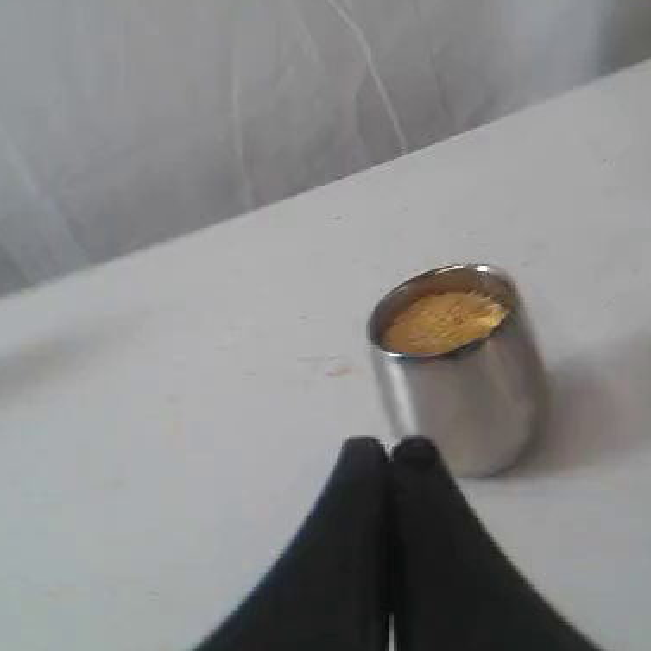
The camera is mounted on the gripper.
the cup side relative to gripper (left/right): right
fingertips to the cup along approach axis: 19.5 cm
